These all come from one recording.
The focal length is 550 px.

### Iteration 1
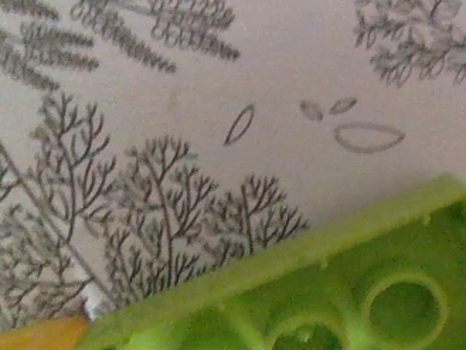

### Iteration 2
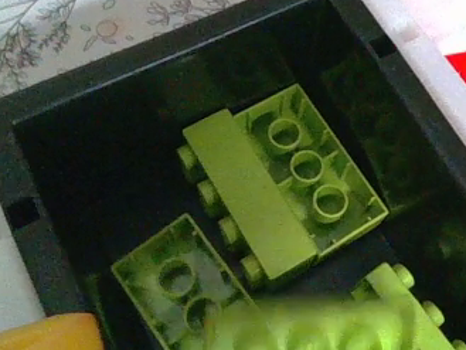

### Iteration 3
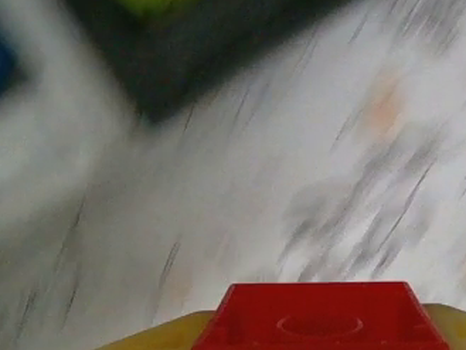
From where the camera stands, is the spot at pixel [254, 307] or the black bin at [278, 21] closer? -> spot at pixel [254, 307]
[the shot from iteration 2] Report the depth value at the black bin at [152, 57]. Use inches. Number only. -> 6.5
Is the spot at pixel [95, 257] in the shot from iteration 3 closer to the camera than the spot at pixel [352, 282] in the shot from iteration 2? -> Yes.
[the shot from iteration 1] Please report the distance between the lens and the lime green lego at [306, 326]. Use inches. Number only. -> 3.7
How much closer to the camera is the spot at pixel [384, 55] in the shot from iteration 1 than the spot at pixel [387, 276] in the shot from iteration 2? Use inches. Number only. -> 3.9
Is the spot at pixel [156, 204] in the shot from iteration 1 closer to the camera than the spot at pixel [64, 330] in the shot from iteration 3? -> Yes.
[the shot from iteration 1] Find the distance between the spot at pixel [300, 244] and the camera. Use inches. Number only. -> 3.6
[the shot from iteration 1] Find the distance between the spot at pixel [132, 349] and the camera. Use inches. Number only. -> 3.8
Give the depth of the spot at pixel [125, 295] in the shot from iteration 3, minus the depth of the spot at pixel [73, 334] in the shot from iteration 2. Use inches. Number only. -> 3.5
